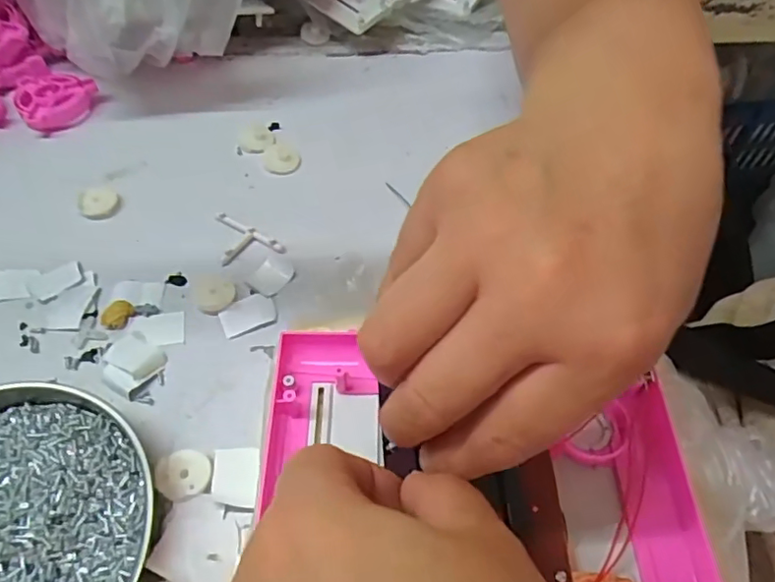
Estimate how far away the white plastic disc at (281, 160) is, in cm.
38.1
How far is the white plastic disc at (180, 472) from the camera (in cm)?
25.6
